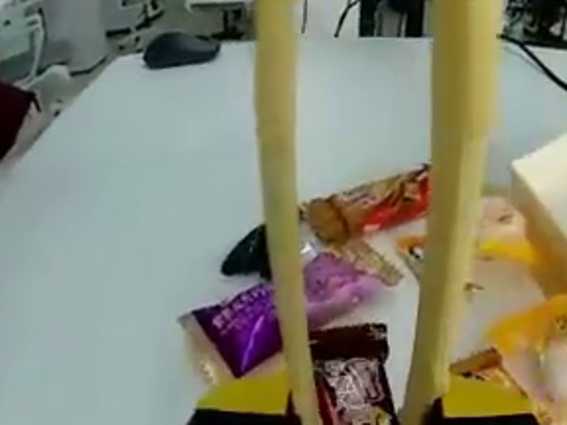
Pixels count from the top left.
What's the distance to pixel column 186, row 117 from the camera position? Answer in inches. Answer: about 13.3 in
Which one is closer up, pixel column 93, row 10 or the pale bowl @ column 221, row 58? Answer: I can't find the pale bowl in this picture.
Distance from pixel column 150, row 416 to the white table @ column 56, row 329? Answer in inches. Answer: about 2.6 in
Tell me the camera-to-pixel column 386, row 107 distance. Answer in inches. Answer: about 13.2 in
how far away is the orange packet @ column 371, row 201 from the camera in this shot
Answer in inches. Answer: about 8.2 in
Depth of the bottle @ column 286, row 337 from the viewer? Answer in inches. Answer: I don't see a bottle.
